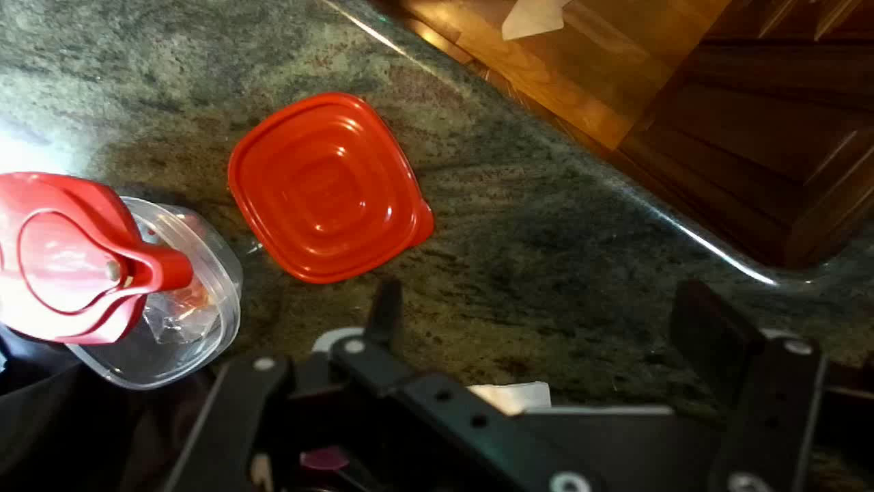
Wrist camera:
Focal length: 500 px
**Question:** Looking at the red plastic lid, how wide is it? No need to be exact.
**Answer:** 16 cm

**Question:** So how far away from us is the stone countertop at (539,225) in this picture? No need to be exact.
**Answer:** 44 cm

